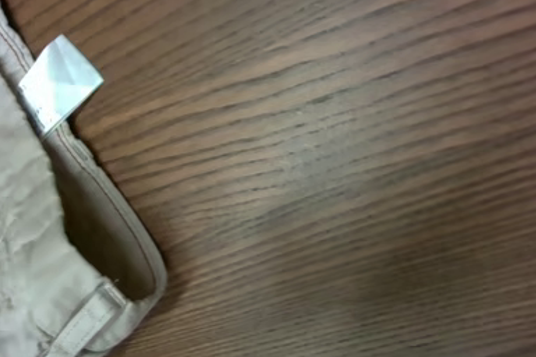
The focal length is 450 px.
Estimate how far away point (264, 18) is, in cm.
21.1
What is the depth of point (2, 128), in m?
0.246
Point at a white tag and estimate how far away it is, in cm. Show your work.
Pixel: (62, 80)
Edges: (30, 108), (82, 56)
Apparent size = √((82 - 30)² + (108 - 56)²) = 74 px
Actual size ≈ 4.1 cm
Depth = focal length · actual size / apparent size = 450 · 4.1 / 74 = 24.9 cm
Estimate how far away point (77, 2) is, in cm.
23.9
